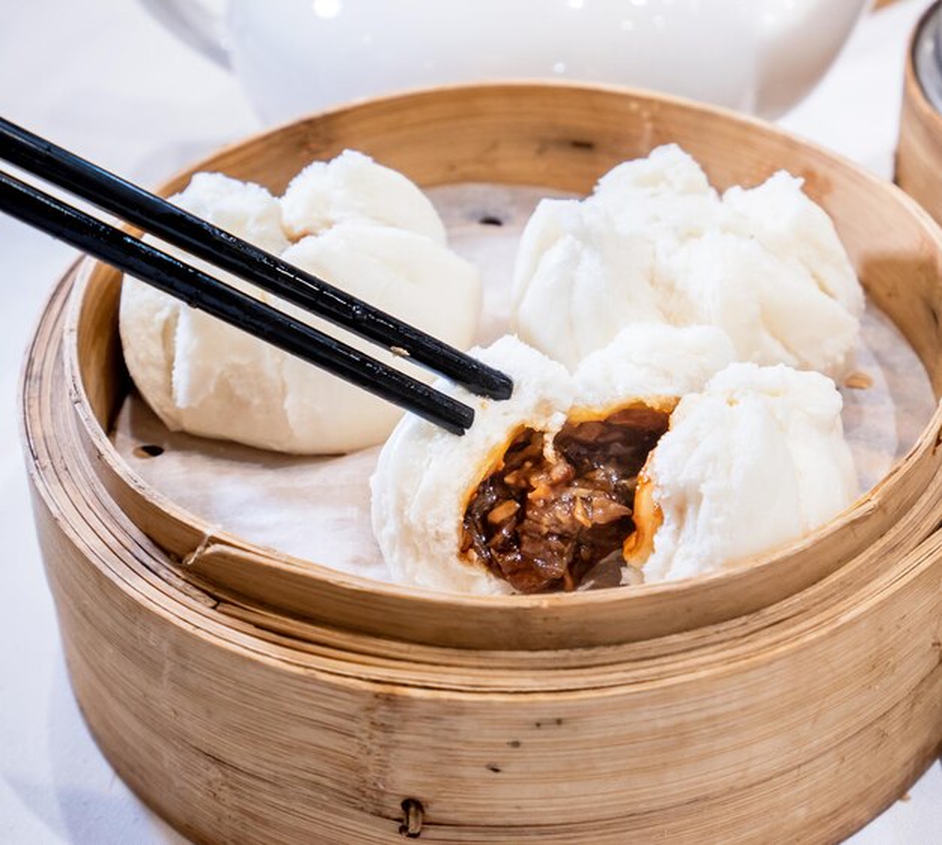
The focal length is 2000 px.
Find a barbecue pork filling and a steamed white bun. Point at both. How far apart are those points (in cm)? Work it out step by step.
Barbecue pork filling: at (562, 499), depth ≈ 32.0 cm
Steamed white bun: at (534, 403), depth ≈ 32.4 cm
Offset across the image ≈ 1.6 cm
Depth offset = 32.4 - 32.0 = 0.4 cm
Distance = √(offset across the image² + depth offset²) = √(1.6² + 0.4²) = 1.6 cm
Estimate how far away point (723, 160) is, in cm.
41.5
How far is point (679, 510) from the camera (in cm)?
31.3
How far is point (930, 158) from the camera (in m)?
0.42
